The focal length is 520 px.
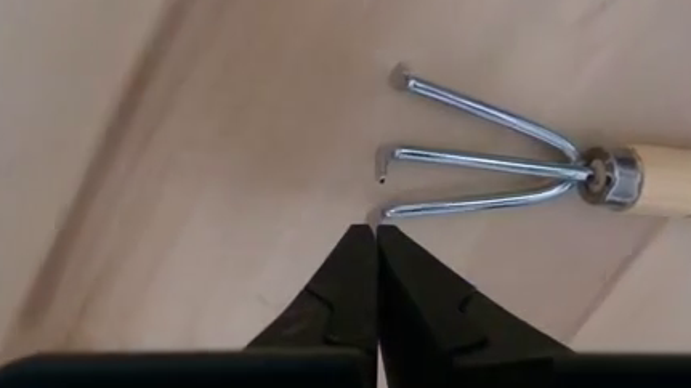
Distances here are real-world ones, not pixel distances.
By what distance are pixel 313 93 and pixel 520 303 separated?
85 mm

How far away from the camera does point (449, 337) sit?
6.4 centimetres

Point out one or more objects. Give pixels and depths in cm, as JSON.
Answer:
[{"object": "wooden-handled mini rake", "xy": [563, 167], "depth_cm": 13.2}]

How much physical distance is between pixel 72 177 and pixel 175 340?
4.9cm

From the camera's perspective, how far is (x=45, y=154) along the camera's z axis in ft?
0.36

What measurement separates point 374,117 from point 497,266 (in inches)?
2.20

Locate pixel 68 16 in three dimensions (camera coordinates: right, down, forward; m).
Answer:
(-0.057, -0.036, 0.102)

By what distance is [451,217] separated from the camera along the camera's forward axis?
0.14 m

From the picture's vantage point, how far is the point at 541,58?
12.3 cm

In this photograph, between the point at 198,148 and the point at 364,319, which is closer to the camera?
the point at 364,319

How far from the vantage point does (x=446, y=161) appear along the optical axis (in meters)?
0.13

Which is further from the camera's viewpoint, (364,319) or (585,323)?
(585,323)

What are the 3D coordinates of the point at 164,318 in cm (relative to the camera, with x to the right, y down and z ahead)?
(-4.6, 3.1, 13.1)

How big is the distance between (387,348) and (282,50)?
6.5 centimetres

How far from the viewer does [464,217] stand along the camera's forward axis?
0.14m

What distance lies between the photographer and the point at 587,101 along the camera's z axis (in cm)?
12.9

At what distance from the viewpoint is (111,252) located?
12.2cm

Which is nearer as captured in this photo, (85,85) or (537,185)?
(85,85)
